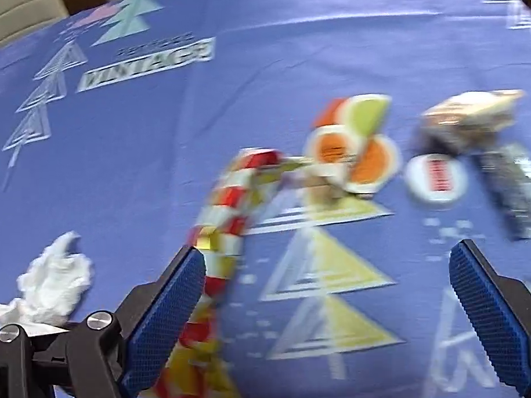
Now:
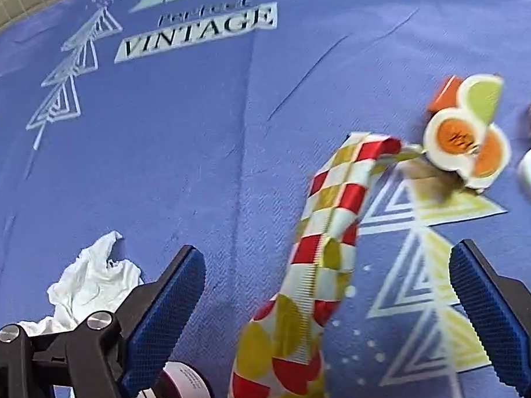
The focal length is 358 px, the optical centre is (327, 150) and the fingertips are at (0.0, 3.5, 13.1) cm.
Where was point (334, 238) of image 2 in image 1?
[216, 229]
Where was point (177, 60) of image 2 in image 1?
[128, 90]
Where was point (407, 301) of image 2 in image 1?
[293, 288]
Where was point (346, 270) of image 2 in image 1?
[228, 255]
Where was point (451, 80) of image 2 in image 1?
[337, 101]
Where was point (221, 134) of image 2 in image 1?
[158, 153]
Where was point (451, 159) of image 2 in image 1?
[325, 168]
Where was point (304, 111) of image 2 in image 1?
[226, 131]
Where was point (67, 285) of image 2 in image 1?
[33, 275]
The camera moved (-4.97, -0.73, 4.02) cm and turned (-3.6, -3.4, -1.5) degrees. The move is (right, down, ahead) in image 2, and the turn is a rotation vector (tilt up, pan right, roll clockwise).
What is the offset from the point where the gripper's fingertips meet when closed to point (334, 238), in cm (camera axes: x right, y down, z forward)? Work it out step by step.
In image 1: (216, 229)
Lens distortion: small
Without the rotation = (216, 229) rotated by (3.6, 3.4, 1.5) degrees = (238, 202)
Parallax in x = 238 − 334 = -96 px
Pixels from centre = 238 − 327 = -89 px
Depth = (focal length × move right − pixels from centre × move ahead) / parallax = (358 × (-4.97) − (-89) × 4.02) / (-96) = (-1779.26 − (-357.78)) / (-96) = -1421.48 / (-96) = 14.8 cm
Right of the camera = (x − centre x) × depth / focal length = (334 − 327) × 14.8 / 358 = 0.3 cm
Down from the camera = (y − centre y) × depth / focal length = (238 − 150) × 14.8 / 358 = 3.6 cm
Offset = (right, down, depth) − fingertips = (0.3, 3.6, 14.8) − (0.0, 3.5, 13.1) = (0.3, 0.1, 1.7) cm
If I closed now, would that point be between the fingertips? no
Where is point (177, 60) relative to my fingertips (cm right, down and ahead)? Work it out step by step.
In image 1: (128, 90)
Lens distortion: too large to triangulate
Depth by eye ≈ 29.1 cm
Right of the camera ≈ -13.3 cm
Down from the camera ≈ -8.0 cm
Offset = (right, down, depth) − fingertips = (-13.3, -8.0, 29.1) − (0.0, 3.5, 13.1) = (-13.3, -11.5, 16.0) cm
If I closed now, would that point be between the fingertips? no
